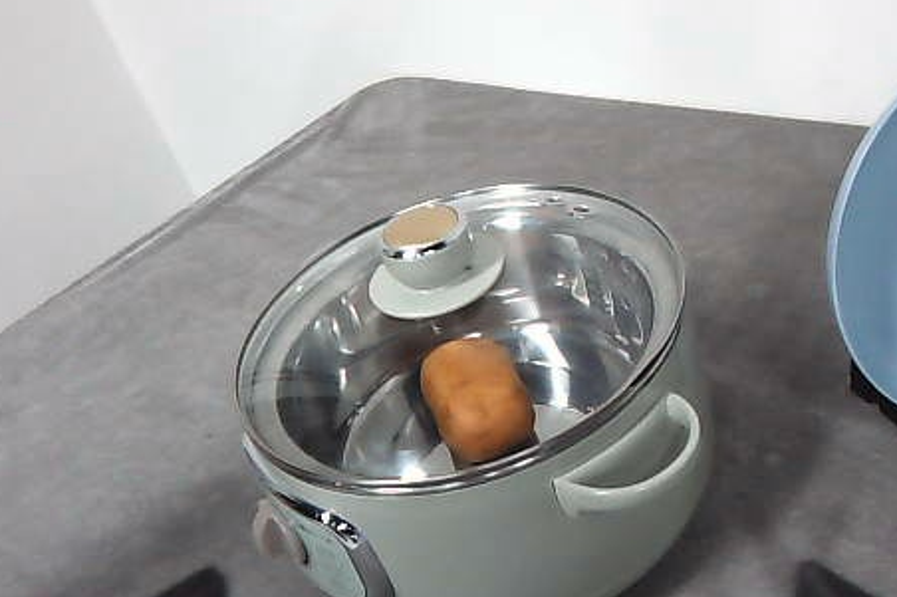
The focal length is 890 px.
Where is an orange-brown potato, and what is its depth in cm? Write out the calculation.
Location: (475, 391)
Edges: (435, 417), (519, 377)
Apparent size = sqrt((519 - 435)^2 + (417 - 377)^2) = 93 px
True size: about 5.1 cm
Depth = focal length * true size / apparent size = 890 * 5.1 / 93 = 48.8 cm
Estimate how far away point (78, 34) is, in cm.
149.7
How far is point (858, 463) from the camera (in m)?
0.513
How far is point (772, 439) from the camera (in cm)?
54.0
